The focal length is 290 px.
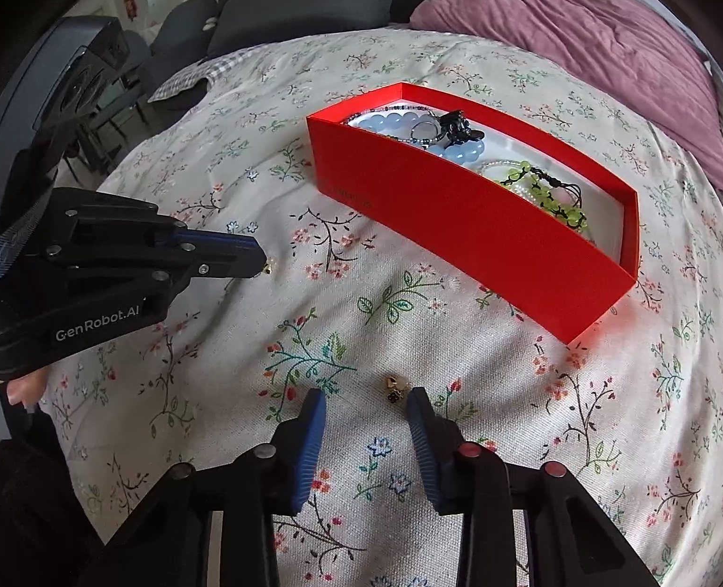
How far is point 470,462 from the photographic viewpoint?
6.6cm

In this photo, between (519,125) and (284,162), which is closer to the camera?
(519,125)

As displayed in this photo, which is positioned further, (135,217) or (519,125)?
(519,125)

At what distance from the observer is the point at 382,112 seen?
17.0 cm

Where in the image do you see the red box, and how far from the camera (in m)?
[461, 218], 0.119 m

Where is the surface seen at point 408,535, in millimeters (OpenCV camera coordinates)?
(18, 92, 82)

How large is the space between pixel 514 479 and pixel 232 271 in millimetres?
146

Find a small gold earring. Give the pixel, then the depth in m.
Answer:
(394, 385), 0.121 m

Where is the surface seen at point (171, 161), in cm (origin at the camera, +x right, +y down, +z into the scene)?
(-22.2, -16.2, 26.2)

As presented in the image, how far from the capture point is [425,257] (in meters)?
0.150

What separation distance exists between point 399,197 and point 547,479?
134 mm

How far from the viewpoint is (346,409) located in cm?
11.8

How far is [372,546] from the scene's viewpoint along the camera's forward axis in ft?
0.267

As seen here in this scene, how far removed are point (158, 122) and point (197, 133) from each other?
3.079 feet

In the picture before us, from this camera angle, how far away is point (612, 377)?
0.335ft

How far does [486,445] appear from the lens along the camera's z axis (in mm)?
100

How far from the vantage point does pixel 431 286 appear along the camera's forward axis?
0.141 meters

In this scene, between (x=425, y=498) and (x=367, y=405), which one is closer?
(x=425, y=498)

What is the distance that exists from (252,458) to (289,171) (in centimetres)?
19.0
